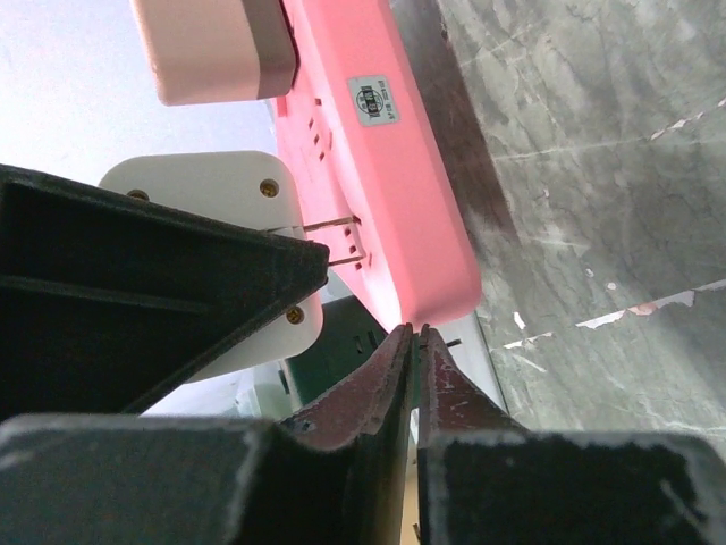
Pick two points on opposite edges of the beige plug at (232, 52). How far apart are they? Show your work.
Physical size ~ 4.8 cm
Opposite edges: (148, 52), (295, 52)
Apparent size = 295 - 148 = 147 px
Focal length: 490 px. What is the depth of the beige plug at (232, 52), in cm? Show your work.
Depth = focal length * physical size / apparent size = 490 * 4.8 / 147 = 16.0 cm
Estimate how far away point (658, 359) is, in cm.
13.2
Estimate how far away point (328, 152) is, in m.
0.175
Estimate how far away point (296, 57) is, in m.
0.180
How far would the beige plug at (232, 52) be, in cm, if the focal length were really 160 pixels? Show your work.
Depth = focal length * physical size / apparent size = 160 * 4.8 / 147 = 5.2 cm
